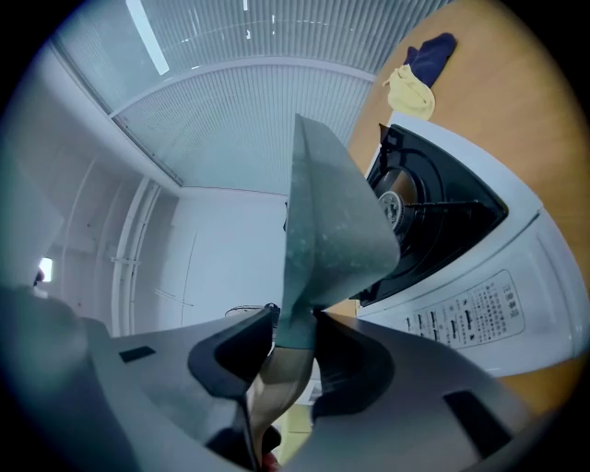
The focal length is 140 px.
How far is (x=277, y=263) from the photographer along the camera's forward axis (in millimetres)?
1383

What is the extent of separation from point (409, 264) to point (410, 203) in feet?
0.221

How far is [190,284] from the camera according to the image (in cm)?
129.0

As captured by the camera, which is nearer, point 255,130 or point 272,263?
point 255,130

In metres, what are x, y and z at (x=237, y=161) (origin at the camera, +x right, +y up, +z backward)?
(-0.431, 0.559, -0.913)

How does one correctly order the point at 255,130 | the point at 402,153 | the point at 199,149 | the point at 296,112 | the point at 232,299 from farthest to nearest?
the point at 232,299 > the point at 199,149 > the point at 255,130 > the point at 296,112 > the point at 402,153

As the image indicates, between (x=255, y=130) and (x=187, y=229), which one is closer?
(x=255, y=130)

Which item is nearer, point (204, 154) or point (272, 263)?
point (204, 154)

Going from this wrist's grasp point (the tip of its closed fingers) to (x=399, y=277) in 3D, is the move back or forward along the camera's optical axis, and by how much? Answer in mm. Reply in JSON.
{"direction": "forward", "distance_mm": 26}

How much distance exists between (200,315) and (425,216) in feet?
6.022

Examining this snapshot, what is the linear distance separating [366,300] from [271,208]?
134.8cm

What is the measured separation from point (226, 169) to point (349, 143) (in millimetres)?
932

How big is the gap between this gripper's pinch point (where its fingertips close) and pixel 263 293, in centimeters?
136.5

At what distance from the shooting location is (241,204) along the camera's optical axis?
141.9 cm

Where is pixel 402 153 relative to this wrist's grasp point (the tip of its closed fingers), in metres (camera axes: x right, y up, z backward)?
(0.149, 0.165, -0.036)

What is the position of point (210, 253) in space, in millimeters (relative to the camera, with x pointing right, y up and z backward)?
(-917, -169, -1363)

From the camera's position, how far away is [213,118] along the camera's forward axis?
56.1cm

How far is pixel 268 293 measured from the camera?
133.4cm

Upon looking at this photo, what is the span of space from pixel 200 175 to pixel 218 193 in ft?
0.938

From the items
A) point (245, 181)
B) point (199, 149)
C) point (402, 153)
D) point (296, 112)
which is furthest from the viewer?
point (245, 181)

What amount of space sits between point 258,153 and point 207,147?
14.68 inches

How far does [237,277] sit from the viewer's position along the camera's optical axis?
4.386 feet

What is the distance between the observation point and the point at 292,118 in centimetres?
56.0

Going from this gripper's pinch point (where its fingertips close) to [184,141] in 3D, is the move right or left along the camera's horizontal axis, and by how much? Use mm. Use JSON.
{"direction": "left", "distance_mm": 762}

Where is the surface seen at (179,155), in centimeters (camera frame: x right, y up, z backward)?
(-93.3, 65.9, -82.8)

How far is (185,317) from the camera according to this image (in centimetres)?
119.9

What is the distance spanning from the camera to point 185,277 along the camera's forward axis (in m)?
1.302
